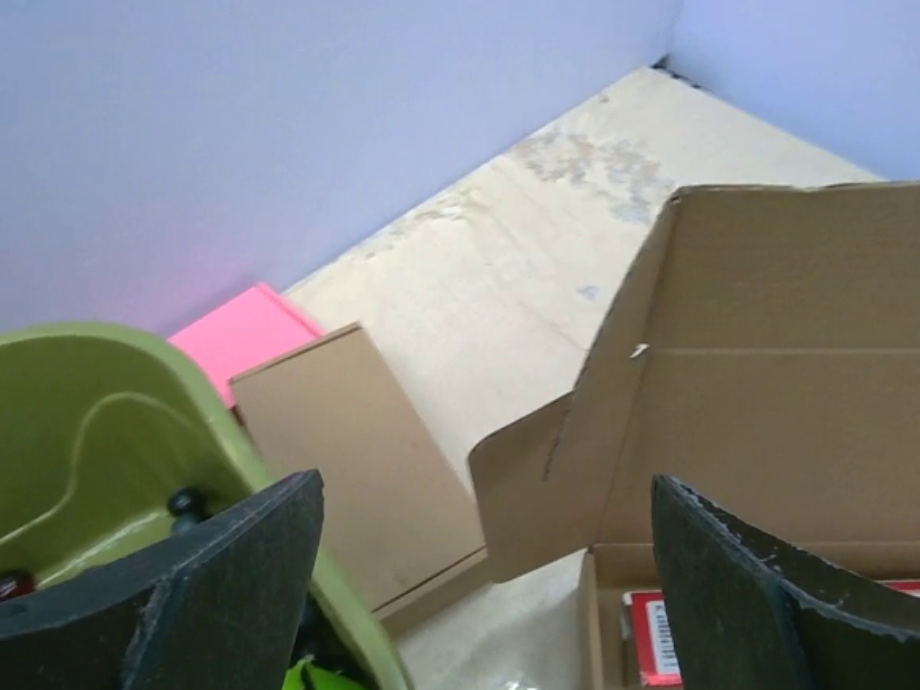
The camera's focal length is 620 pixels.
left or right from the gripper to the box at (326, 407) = Left.
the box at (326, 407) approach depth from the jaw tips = 159 mm.
